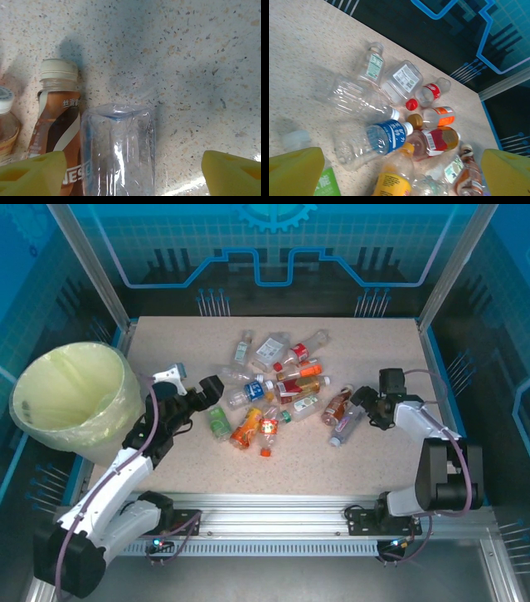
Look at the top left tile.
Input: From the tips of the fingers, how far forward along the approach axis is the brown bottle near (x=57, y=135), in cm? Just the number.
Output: 3.4
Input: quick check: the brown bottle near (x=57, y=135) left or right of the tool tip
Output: left
